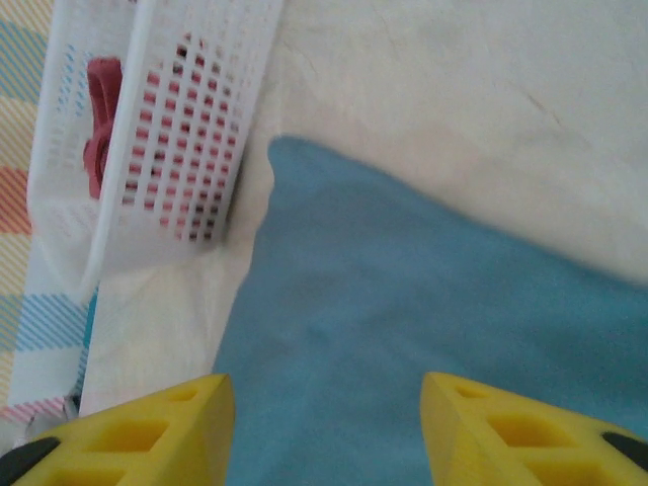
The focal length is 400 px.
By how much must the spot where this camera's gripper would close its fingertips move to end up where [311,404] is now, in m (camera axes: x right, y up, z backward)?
(-0.006, -0.062, -0.148)

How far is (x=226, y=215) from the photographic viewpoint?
31.1 cm

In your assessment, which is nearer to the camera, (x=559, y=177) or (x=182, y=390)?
(x=182, y=390)

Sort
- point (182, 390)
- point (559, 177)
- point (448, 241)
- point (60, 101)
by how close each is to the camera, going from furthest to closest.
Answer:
point (60, 101)
point (448, 241)
point (559, 177)
point (182, 390)

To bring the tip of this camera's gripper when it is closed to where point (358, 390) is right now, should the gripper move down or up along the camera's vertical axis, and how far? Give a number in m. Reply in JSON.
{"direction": "down", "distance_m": 0.044}

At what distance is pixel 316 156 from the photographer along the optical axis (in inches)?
10.08

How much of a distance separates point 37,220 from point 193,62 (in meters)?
0.241

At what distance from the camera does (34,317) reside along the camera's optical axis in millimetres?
572

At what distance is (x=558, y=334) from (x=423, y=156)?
0.329 feet

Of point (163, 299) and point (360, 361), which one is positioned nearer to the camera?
point (360, 361)

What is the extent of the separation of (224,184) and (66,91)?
0.227 m

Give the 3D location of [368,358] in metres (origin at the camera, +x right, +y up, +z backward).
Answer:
(0.026, -0.062, -0.213)

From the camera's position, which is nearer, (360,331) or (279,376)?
(360,331)

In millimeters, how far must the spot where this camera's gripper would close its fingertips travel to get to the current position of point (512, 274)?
109

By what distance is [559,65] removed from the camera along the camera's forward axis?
15.8 cm

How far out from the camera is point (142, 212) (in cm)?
24.6

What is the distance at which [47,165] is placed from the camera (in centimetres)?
39.7

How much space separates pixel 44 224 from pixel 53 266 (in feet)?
0.294

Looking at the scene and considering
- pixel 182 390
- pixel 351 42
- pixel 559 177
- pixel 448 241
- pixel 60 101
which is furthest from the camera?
pixel 60 101

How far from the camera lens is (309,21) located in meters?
0.271

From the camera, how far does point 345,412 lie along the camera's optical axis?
8.71 inches

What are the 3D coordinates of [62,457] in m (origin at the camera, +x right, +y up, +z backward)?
(-0.038, -0.032, -0.059)

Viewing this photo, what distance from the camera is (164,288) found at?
15.82 inches

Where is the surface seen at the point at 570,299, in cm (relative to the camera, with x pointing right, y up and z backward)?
(9.5, -2.1, -14.8)

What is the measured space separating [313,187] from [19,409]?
625mm

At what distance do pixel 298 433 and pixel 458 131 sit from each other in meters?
0.198

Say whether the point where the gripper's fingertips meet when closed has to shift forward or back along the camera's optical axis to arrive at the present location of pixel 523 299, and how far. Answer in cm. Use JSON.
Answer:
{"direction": "forward", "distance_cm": 6.8}
